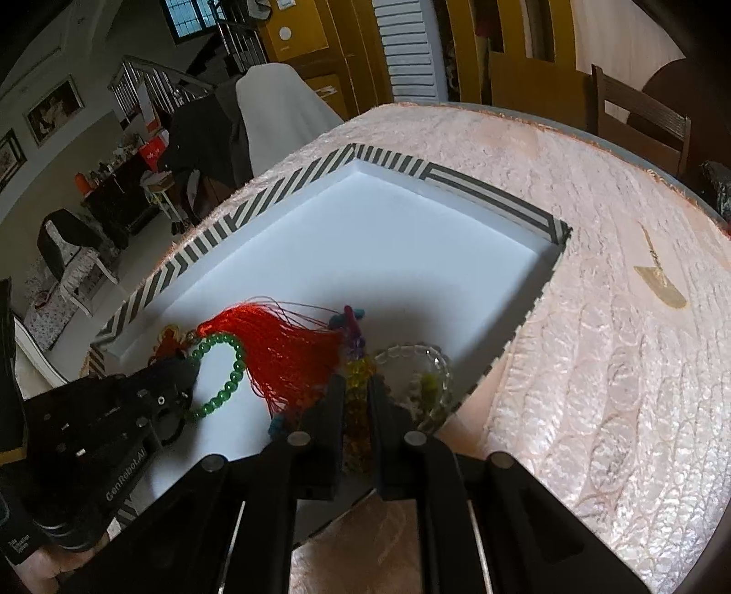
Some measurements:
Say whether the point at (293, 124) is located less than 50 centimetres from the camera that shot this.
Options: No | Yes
No
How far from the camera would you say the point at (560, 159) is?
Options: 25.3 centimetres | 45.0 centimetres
25.3 centimetres
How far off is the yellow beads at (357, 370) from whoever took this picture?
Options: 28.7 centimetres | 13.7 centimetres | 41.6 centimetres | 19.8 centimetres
13.7 centimetres
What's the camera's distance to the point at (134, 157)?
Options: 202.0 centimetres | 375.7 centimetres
202.0 centimetres
